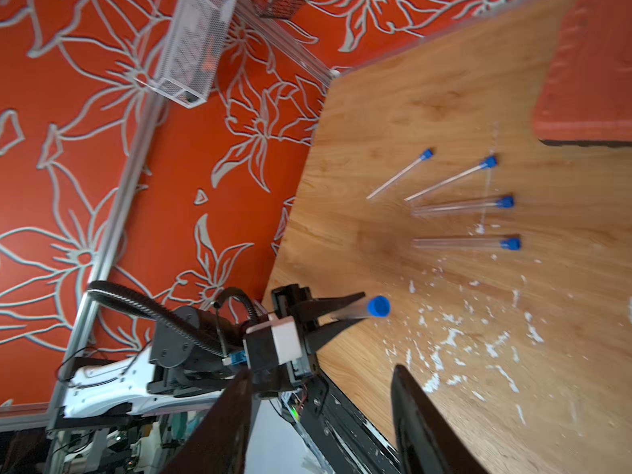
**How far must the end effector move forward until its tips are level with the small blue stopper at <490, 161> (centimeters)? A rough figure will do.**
35 centimetres

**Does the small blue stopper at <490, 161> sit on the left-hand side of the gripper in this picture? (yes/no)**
no

